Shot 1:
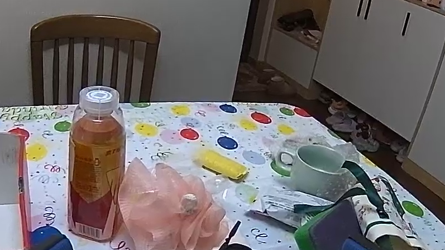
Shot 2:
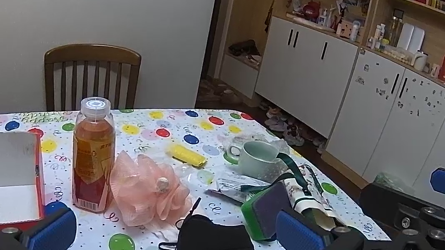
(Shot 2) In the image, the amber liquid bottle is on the left.
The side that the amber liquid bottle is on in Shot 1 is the left.
